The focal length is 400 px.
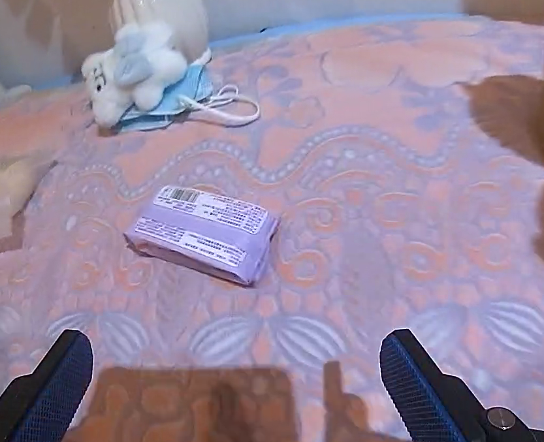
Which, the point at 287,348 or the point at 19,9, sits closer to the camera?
the point at 287,348

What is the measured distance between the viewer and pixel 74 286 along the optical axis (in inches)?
8.95

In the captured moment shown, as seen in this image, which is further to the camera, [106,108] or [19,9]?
[19,9]

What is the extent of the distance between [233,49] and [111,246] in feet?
0.802

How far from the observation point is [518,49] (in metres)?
0.278

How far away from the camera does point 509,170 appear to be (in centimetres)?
21.0

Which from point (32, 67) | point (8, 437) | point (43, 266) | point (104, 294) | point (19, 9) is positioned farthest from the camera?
point (32, 67)

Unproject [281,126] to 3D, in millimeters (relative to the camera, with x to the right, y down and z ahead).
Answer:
(7, -66, 278)

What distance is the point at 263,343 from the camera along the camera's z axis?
0.597 feet

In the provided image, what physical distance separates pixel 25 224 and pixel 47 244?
0.043 m

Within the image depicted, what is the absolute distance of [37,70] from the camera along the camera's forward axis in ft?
1.572

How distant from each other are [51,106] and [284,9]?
0.282 m

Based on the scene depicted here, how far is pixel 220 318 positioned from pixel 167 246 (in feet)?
0.155

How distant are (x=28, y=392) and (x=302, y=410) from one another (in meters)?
0.118

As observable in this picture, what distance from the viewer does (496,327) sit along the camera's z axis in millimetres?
159

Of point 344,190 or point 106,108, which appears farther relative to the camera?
point 106,108

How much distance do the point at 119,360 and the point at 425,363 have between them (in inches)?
6.16

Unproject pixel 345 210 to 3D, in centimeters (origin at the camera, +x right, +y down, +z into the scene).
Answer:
(4.1, -0.6, 22.1)

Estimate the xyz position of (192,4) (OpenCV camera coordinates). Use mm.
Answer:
(-69, -199, 325)

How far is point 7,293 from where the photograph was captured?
23.5 cm

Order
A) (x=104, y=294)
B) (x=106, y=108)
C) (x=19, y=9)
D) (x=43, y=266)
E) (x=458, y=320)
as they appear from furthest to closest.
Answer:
(x=19, y=9), (x=106, y=108), (x=43, y=266), (x=104, y=294), (x=458, y=320)

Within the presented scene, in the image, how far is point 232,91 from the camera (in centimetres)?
32.0

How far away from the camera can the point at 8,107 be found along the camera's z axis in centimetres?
41.1
